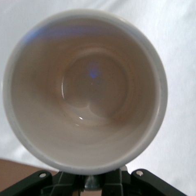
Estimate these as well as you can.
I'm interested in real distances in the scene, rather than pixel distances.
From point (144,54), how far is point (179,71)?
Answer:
16.3 cm.
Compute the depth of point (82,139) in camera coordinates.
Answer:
13.1 cm.
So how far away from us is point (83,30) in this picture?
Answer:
11.5 cm.
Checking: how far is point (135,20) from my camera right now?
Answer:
23.0 cm.
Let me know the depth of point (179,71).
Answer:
22.9 cm.
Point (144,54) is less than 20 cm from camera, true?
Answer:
Yes.
